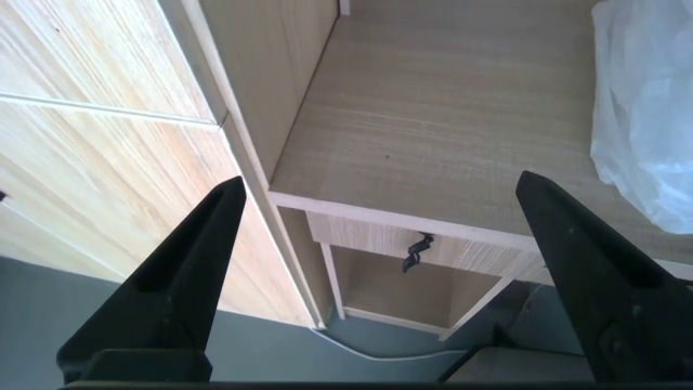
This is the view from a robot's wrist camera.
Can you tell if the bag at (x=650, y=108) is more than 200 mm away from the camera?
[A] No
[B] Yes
B

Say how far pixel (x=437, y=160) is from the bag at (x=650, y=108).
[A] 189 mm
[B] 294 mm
A

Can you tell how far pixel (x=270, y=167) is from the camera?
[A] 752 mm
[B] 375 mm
B

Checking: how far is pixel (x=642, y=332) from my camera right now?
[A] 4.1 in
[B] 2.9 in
B

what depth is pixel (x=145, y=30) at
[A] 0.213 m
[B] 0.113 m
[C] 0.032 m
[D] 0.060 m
A

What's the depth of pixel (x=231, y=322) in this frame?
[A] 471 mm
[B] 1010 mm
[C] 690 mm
B

